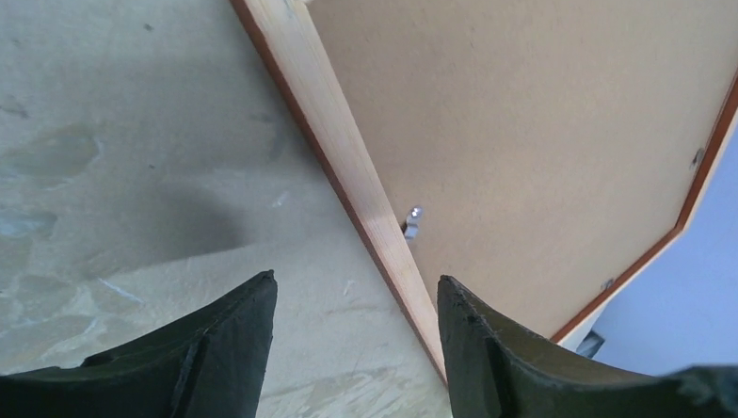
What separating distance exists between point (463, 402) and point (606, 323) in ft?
2.018

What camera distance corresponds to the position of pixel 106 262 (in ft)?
0.436

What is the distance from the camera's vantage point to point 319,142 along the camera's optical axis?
0.138 m

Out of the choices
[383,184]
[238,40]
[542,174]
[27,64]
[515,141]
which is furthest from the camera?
[542,174]

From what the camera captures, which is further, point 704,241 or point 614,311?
point 614,311

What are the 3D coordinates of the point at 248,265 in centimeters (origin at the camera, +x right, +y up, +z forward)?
(-4.9, -2.3, 16.4)

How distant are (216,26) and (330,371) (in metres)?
0.196

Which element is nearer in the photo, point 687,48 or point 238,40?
point 238,40

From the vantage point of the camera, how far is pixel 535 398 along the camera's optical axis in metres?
0.060

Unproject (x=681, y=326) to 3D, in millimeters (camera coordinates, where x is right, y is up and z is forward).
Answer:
(412, -155, 516)

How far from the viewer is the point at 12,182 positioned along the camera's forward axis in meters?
0.108

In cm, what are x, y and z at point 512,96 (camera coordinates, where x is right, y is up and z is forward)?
(6.6, 5.2, 18.5)

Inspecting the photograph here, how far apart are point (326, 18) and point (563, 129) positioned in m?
0.157

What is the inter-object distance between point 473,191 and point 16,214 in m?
0.178

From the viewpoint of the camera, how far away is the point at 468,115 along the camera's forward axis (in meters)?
0.176

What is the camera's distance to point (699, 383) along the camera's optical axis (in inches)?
1.33

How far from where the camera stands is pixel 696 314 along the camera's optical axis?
500 millimetres

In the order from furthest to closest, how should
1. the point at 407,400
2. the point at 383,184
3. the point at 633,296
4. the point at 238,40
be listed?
the point at 633,296, the point at 407,400, the point at 383,184, the point at 238,40

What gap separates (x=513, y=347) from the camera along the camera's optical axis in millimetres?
81

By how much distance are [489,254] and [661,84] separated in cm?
15.9

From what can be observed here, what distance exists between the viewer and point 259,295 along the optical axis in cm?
12.2

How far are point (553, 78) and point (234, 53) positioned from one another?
149mm

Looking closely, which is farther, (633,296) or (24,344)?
(633,296)
